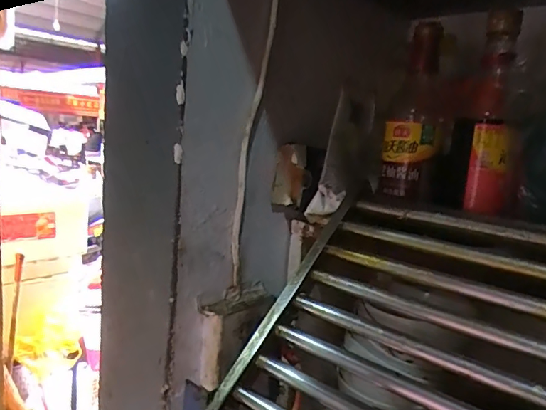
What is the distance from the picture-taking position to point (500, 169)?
441 millimetres

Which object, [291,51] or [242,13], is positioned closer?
[242,13]

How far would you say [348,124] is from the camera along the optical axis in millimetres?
514

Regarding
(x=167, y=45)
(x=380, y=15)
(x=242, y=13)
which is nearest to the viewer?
(x=167, y=45)

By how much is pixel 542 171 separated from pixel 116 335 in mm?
460

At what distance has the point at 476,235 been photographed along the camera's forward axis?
0.410 metres

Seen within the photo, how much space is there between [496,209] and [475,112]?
108 millimetres

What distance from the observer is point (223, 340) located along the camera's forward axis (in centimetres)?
47.5

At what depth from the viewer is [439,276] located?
401 mm

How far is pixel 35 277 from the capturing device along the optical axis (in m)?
1.929

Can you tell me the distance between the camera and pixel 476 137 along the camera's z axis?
44.7 centimetres

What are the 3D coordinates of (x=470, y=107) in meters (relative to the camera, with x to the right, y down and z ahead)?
(0.210, -0.103, 0.480)

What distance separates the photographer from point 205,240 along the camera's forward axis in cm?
46.4

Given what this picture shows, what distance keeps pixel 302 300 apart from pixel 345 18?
397 millimetres

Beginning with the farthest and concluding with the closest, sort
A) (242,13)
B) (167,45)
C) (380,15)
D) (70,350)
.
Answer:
1. (70,350)
2. (380,15)
3. (242,13)
4. (167,45)

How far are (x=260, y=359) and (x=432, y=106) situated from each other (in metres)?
0.351

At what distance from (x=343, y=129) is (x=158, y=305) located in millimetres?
275

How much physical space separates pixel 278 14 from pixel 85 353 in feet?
6.901

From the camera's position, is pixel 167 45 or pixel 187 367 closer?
pixel 167 45

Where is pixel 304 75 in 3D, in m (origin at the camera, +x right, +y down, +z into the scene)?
(0.041, -0.166, 0.582)

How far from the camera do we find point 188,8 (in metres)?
0.403

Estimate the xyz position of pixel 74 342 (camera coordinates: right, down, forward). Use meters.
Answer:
(-0.859, 0.595, 1.951)

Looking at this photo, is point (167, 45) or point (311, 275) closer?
point (167, 45)
